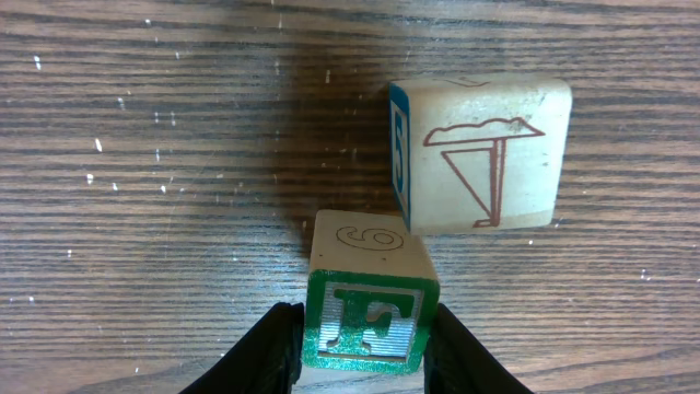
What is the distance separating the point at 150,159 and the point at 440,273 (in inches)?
3.67

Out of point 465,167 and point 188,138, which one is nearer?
point 465,167

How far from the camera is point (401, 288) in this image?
81 millimetres

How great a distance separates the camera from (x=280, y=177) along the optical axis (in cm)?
10.1

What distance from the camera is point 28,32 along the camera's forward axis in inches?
3.35

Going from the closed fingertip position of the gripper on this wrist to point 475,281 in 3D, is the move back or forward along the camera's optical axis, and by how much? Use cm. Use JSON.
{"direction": "forward", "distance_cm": 2.2}

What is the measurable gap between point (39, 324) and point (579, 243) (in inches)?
7.10

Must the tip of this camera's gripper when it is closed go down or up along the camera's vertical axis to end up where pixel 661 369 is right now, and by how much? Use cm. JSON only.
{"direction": "down", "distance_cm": 3.2}

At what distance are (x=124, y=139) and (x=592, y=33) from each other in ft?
0.410

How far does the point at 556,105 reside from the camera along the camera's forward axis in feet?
0.214

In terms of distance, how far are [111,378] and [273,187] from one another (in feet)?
0.328

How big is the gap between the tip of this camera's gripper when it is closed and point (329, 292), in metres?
0.019

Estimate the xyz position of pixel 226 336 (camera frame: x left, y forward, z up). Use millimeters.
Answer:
(43, 123, -48)

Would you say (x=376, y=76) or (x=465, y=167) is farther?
(x=376, y=76)

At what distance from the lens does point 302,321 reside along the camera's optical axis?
91mm

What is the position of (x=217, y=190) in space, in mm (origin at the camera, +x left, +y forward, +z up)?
(39, 102, 2)

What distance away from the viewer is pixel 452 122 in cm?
6.6

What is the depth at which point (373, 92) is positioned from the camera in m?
0.093

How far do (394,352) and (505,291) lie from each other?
54mm

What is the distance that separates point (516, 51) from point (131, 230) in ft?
0.391

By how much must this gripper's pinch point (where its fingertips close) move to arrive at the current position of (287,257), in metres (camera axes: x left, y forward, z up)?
(0.019, 0.016, 0.015)

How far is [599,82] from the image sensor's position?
9.3 cm

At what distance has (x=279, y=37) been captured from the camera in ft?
0.286

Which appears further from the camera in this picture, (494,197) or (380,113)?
(380,113)

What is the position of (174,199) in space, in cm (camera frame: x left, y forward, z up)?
(5.1, 10.3, -0.1)

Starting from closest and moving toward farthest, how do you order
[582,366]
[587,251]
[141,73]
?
1. [141,73]
2. [587,251]
3. [582,366]

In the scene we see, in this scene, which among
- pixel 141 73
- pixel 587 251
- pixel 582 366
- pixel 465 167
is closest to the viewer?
pixel 465 167
